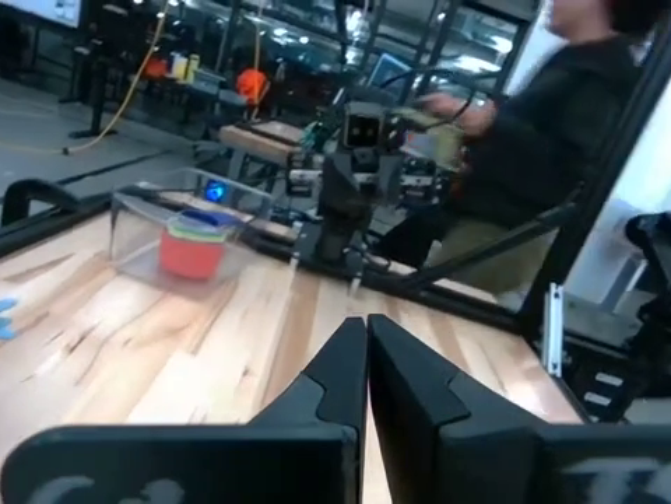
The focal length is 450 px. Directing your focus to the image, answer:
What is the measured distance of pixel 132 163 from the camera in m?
3.719

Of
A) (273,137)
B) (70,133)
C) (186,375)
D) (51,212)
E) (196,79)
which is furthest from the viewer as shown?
(70,133)

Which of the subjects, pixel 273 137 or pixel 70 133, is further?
pixel 70 133

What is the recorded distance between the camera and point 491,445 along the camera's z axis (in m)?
0.045

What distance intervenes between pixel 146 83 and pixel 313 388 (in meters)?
4.107

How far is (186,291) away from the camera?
0.563 metres

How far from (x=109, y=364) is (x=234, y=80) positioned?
11.746ft

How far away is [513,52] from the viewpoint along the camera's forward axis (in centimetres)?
404.0

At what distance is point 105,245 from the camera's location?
0.607 m

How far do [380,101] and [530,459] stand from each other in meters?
0.601

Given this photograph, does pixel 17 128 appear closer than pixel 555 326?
No

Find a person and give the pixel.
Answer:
(571, 98)

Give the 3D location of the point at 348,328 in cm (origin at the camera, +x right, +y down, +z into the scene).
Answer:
(0.3, 1.6, 9.8)

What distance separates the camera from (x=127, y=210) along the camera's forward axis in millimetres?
524

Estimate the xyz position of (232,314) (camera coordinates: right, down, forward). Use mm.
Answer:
(-126, 76, 549)

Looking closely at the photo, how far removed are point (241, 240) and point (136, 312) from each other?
19.5 centimetres

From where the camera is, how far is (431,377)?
0.073m

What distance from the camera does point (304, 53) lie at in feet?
13.015
